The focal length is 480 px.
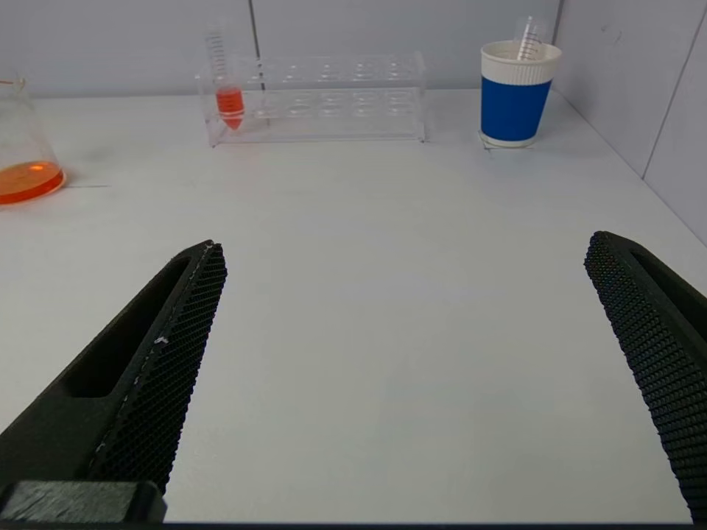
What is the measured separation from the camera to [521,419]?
24.3 cm

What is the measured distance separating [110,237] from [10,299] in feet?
0.275

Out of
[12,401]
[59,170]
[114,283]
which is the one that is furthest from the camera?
[59,170]

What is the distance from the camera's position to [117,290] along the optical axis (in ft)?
1.118

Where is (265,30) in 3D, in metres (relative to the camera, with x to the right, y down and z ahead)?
(-0.115, -0.308, 0.637)

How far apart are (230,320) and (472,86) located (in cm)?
52.4

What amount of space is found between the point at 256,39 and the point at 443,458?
1.958ft

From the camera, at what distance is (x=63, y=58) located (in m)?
0.664

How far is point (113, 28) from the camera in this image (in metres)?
0.639

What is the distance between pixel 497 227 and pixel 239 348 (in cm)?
22.2

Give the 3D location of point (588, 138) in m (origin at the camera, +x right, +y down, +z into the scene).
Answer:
(0.259, -0.139, 0.518)

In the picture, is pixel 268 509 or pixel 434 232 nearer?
pixel 268 509

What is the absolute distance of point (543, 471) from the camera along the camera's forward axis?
0.723ft

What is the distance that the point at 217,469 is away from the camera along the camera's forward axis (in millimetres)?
230

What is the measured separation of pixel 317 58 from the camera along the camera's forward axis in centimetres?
65.5

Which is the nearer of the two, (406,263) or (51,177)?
(406,263)

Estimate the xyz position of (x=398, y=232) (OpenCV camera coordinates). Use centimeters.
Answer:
(3.6, -2.6, 38.4)

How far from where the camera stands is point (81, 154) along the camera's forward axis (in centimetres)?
53.1

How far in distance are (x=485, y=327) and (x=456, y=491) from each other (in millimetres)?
109

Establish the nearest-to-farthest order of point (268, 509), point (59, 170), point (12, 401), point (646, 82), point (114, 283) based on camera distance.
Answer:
point (268, 509), point (12, 401), point (114, 283), point (646, 82), point (59, 170)

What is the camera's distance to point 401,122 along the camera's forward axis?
550mm

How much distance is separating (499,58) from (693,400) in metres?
0.437

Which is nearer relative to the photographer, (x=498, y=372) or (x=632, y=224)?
(x=498, y=372)
